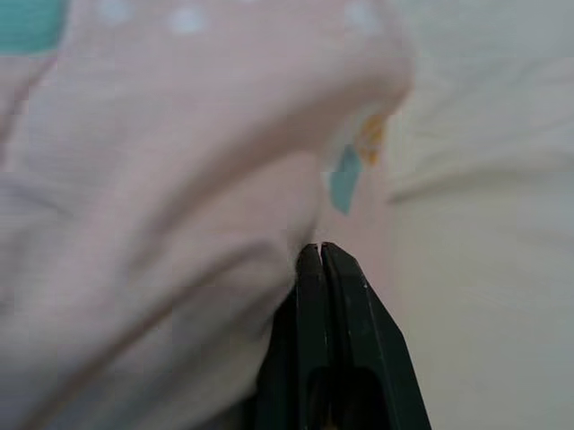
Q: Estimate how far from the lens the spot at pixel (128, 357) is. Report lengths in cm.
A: 5.9 centimeters
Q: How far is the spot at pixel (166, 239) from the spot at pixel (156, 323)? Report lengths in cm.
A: 1.5 centimeters
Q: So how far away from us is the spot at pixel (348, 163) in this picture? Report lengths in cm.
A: 14.4 centimeters
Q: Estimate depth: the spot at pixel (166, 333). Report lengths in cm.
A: 6.0 centimeters
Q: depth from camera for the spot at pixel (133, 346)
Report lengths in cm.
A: 5.9 centimeters
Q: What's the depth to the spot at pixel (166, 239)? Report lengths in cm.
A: 6.8 centimeters
